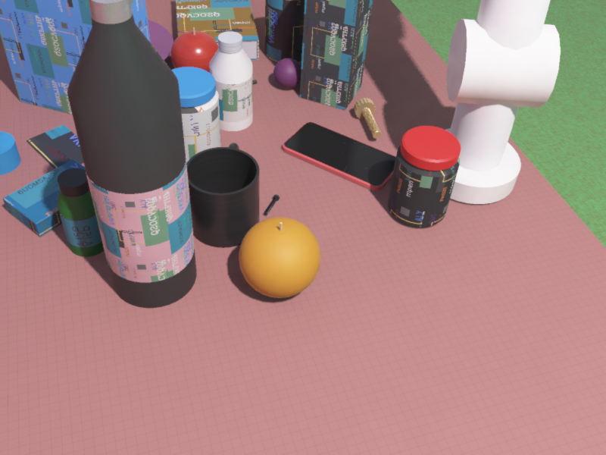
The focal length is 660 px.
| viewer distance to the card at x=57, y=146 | 84 centimeters |
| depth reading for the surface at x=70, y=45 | 81 centimeters |
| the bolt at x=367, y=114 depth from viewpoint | 89 centimeters |
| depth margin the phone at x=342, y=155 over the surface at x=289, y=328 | 19 centimeters |
